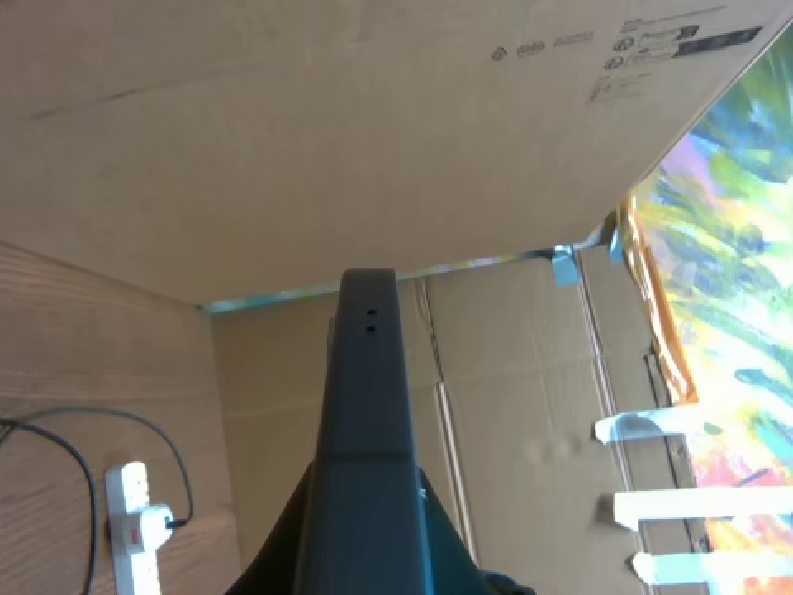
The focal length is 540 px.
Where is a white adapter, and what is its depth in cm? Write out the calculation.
Pixel: (139, 531)
Endpoints: (112, 531), (167, 525)
Span in the image = √((167 − 112)² + (531 − 525)²) = 55 px
Actual span ≈ 6.4 cm
Distance = focal length × actual span / span in the image = 540 × 6.4 / 55 = 62.8 cm
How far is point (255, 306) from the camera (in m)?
1.097
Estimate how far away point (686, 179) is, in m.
1.051
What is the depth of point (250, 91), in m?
0.392
